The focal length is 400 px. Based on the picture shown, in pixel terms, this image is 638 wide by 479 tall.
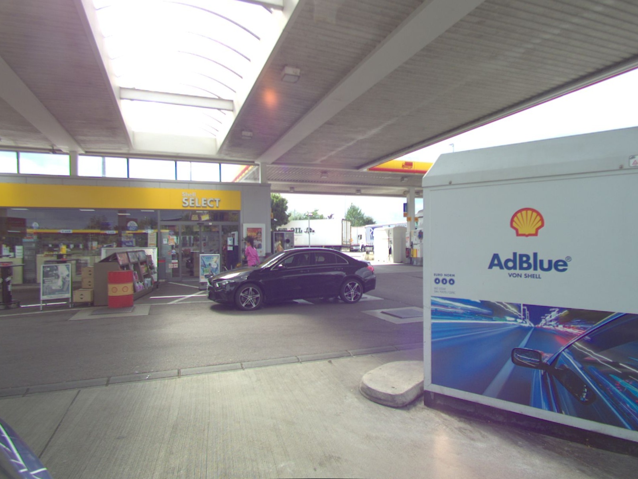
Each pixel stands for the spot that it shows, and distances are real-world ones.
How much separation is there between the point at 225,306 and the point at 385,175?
1399 cm

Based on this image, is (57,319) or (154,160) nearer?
(57,319)

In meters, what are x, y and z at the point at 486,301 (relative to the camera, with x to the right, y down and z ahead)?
(4.47, 1.62, 10.60)

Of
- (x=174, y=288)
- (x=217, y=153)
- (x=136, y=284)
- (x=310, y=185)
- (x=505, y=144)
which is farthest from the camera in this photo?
(x=310, y=185)

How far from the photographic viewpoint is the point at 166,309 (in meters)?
9.98

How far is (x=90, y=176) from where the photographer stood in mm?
15182

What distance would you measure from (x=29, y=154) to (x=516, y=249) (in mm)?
16979

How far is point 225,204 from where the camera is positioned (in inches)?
656

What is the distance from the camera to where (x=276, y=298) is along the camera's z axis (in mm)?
9742

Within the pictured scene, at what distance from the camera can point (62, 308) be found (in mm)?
10091

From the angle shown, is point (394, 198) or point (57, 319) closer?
point (57, 319)

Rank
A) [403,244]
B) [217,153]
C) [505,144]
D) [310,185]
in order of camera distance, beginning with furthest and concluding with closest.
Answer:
[403,244], [310,185], [217,153], [505,144]

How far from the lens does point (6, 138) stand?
13.2m

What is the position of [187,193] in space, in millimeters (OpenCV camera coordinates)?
(-5328, -1793, 16139)

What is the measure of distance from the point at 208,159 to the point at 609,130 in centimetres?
1582

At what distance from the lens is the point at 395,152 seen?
16.2 m

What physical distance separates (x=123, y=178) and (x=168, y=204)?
1.86 meters

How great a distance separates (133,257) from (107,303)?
73.5 inches

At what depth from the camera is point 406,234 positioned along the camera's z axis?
27.5 m

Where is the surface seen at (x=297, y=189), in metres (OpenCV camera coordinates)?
(-1.42, -3.25, 26.38)

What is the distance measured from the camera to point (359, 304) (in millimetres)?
10333

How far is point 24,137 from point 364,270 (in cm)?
1180

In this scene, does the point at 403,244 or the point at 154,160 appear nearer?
the point at 154,160
